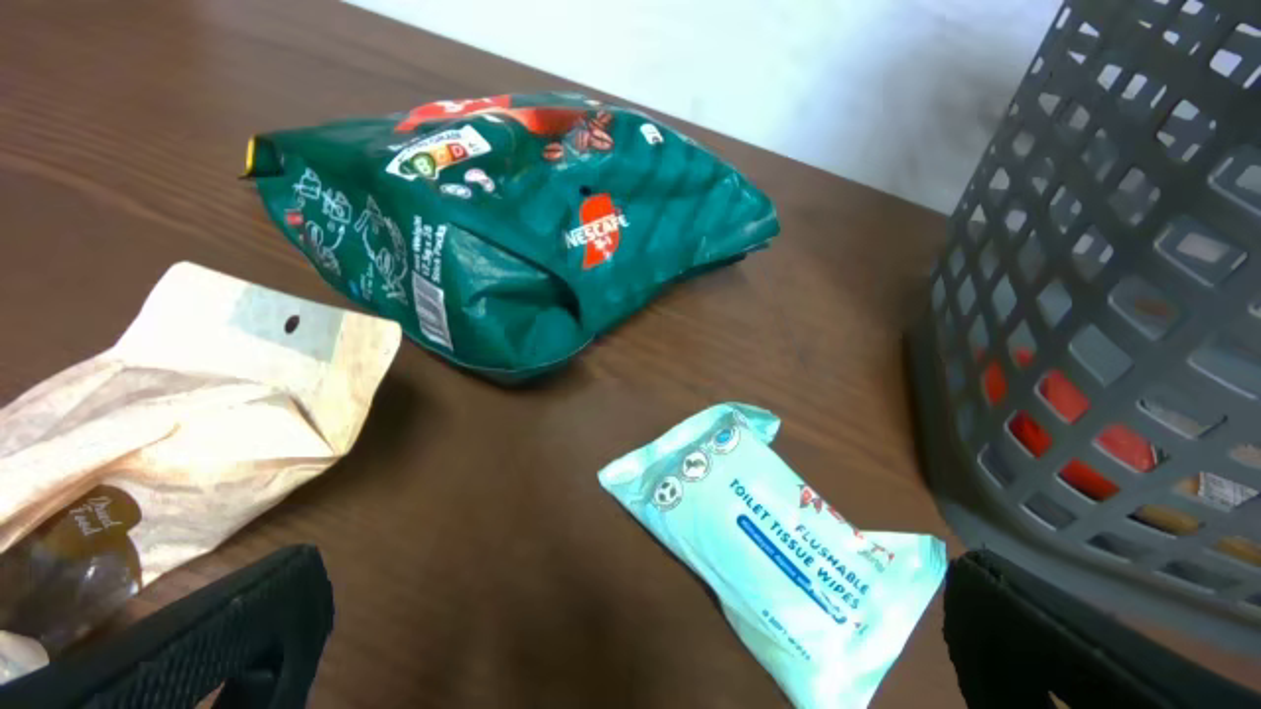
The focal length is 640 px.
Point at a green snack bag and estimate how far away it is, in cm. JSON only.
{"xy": [501, 215], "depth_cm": 27.6}
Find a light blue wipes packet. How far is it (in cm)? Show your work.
Position in the image: (824, 587)
Edges: (689, 418), (896, 655)
Span in pixels = √((896 - 689)² + (655 - 418)²) = 315 px
Real span ≈ 11.5 cm
Distance from the camera = focal length · real span / span in pixels = 640 · 11.5 / 315 = 23.4 cm
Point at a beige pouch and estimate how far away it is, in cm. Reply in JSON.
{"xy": [172, 434], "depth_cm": 19.2}
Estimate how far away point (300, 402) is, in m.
0.22
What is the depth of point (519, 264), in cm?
26.5
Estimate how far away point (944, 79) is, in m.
0.53
